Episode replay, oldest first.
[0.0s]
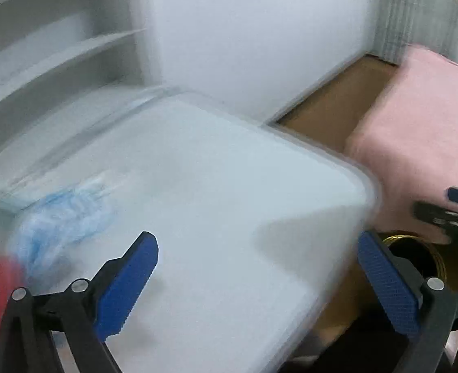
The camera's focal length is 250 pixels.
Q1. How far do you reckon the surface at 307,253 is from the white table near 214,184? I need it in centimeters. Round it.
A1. about 13 cm

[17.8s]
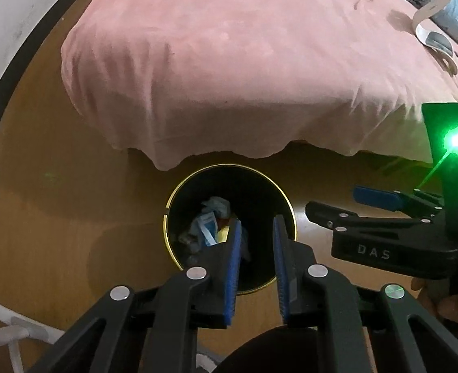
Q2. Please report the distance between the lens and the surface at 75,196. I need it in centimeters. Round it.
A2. about 62 cm

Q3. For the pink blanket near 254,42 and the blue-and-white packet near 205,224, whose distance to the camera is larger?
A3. the blue-and-white packet

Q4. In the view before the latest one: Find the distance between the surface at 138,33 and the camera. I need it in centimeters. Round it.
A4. about 37 cm

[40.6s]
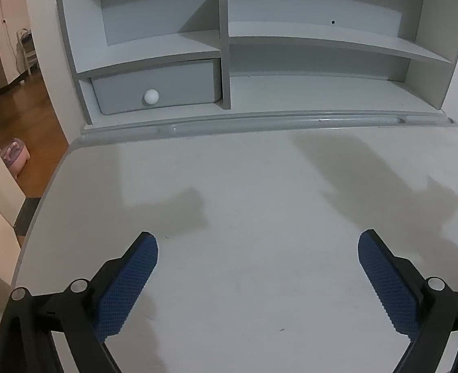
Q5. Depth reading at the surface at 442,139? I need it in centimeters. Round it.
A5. about 33 cm

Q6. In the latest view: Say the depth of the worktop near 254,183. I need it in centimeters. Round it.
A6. about 29 cm

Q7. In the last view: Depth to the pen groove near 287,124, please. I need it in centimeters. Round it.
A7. about 37 cm

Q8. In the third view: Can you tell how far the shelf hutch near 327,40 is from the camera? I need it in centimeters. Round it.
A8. about 31 cm

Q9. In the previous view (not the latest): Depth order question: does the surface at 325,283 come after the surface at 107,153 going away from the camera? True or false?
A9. false

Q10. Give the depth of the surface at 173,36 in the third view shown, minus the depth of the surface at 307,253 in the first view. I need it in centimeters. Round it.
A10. 18 cm

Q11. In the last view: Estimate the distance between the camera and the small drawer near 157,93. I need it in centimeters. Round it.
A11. about 38 cm

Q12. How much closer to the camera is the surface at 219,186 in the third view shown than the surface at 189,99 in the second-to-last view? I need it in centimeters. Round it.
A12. 6 cm

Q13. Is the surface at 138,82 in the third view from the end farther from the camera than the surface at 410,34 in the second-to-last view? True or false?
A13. false

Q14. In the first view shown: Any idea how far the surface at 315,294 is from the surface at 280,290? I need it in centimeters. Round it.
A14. about 3 cm

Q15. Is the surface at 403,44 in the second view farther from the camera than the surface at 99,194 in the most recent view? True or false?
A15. true

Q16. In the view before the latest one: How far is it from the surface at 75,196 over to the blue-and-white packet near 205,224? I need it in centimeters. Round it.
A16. about 40 cm

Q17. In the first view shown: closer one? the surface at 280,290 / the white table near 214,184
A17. the surface at 280,290

